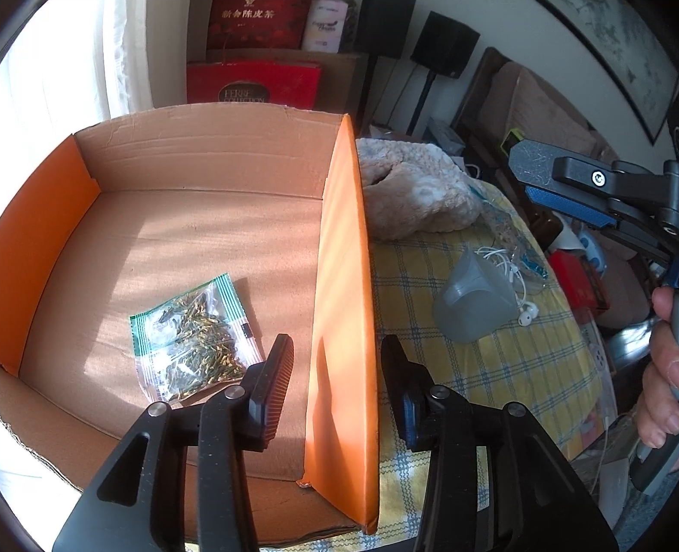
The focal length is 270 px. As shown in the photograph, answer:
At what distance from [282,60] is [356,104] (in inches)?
15.01

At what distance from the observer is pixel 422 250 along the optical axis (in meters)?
0.250

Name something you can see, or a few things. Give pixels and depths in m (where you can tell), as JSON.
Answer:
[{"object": "green-edged clear packet", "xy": [192, 337]}, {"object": "grey plastic cup", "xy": [474, 299], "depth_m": 0.149}, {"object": "orange cardboard box", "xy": [345, 273]}]

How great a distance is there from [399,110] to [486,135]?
37.5 centimetres

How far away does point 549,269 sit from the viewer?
293mm

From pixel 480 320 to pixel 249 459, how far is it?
6.89 inches

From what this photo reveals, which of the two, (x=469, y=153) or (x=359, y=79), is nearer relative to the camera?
(x=359, y=79)

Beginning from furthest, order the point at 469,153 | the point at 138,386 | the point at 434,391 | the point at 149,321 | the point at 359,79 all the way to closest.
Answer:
the point at 469,153
the point at 359,79
the point at 149,321
the point at 138,386
the point at 434,391

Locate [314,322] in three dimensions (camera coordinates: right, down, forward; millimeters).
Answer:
(-16, 31, 175)

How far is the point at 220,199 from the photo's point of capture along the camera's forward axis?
0.228m

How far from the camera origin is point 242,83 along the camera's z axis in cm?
42.9

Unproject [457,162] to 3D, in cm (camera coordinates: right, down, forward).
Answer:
(37.5, -35.9, 72.9)

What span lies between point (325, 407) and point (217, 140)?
8.89 inches

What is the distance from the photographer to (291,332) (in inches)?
6.81

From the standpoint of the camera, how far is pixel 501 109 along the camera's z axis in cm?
70.5

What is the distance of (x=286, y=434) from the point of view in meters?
0.135

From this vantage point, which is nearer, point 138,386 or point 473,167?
point 138,386

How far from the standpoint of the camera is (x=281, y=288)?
0.624 feet
